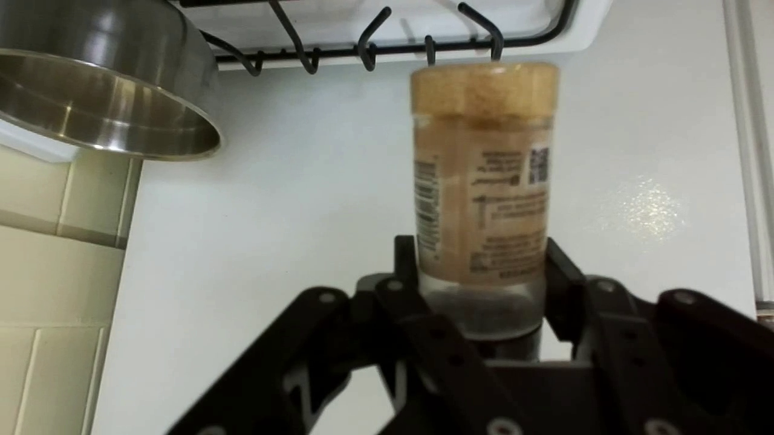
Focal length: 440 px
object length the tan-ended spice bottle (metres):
0.078
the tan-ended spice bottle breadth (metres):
0.039
